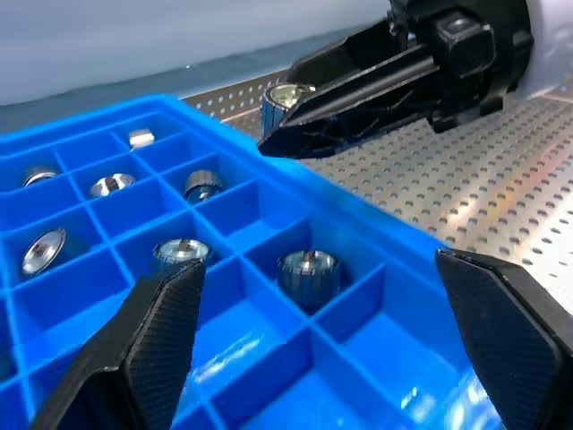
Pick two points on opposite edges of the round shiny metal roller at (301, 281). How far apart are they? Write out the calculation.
Real size ≈ 3.4 cm
Opposite edges: (278, 281), (340, 281)
Size in the image = 340 − 278 = 62 px
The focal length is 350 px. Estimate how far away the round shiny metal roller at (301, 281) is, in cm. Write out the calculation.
Distance = focal length × real size / size in the image = 350 × 3.4 / 62 = 19.2 cm
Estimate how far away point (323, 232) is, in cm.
20.8
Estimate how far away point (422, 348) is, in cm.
18.3
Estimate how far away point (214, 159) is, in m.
0.282
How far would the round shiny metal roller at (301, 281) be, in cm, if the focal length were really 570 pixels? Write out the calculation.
Distance = focal length × real size / size in the image = 570 × 3.4 / 62 = 31.3 cm
